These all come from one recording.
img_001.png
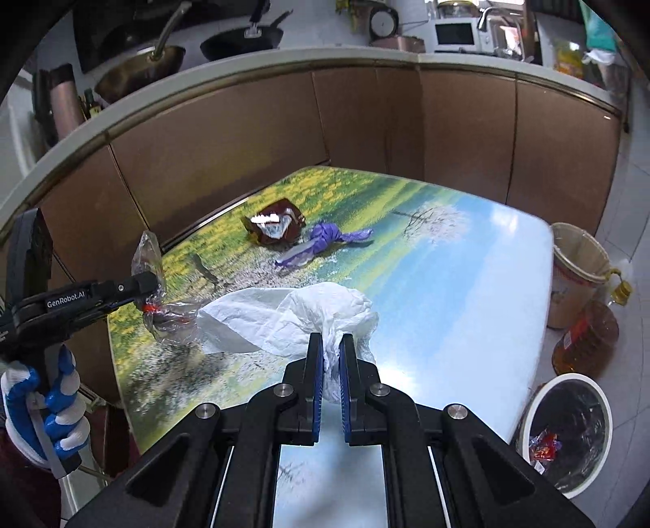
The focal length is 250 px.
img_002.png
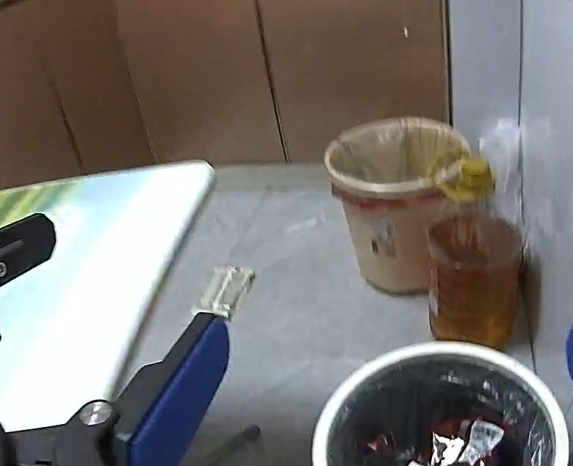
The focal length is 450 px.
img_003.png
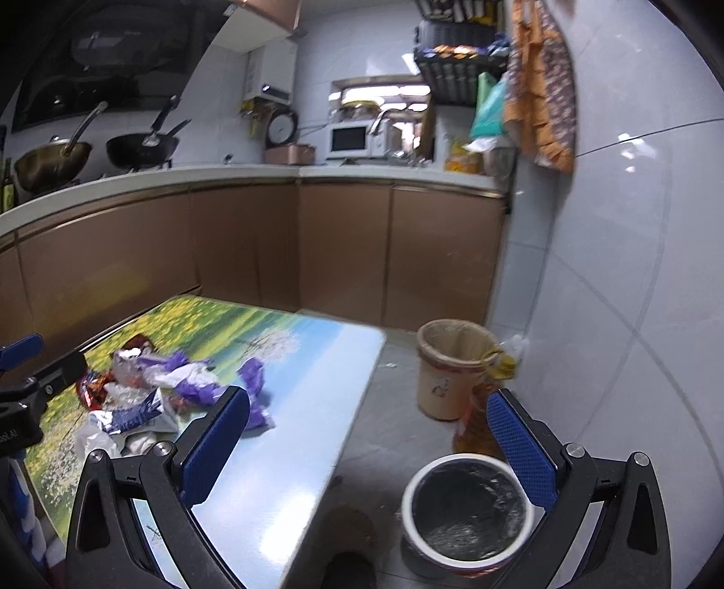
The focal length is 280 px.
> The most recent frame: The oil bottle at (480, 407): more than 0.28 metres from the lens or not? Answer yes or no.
Yes
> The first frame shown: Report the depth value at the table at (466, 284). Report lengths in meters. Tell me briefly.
Roughly 0.250 metres.
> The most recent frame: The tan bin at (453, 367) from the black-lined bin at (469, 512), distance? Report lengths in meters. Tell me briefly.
Roughly 0.412 metres.
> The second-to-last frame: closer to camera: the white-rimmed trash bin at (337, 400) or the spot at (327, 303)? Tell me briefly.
Closer: the white-rimmed trash bin at (337, 400)
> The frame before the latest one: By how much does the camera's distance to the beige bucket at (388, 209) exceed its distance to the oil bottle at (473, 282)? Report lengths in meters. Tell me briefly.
0.113 metres, approximately.
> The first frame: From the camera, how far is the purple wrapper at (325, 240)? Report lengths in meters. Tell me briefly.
0.320 metres.
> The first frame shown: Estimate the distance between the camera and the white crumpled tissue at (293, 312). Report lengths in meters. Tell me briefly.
About 0.144 metres.
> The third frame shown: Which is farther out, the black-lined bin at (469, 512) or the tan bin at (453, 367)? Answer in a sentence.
It would be the tan bin.
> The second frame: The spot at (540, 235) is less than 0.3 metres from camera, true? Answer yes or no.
No
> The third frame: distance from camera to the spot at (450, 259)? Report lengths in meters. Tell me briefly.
About 1.081 metres.
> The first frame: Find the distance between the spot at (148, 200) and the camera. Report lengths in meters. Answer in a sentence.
I'd say 0.452 metres.
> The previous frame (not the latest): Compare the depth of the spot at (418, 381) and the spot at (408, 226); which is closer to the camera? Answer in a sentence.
The spot at (418, 381) sits closer.
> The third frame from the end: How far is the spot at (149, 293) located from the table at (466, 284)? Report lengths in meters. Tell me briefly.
About 0.321 metres apart.
